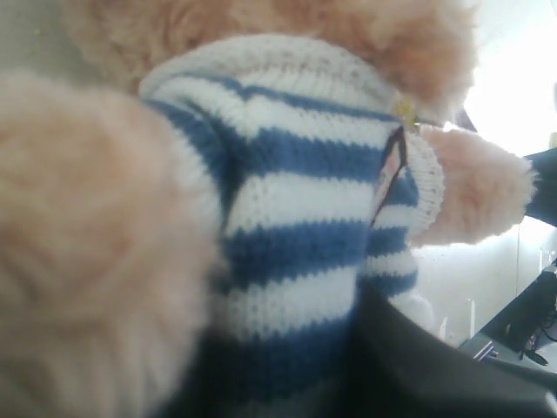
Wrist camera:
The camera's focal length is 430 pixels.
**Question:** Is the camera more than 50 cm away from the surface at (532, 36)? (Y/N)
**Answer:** Y

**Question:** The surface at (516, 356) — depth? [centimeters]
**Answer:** Roughly 119.8 cm.

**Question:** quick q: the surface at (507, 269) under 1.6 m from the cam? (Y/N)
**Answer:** Y

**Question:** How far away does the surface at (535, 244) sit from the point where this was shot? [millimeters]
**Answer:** It's roughly 968 mm from the lens.

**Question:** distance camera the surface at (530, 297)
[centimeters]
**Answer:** Around 113.2 cm.

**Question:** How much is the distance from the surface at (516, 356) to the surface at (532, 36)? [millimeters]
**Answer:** Somewhere around 844 mm.

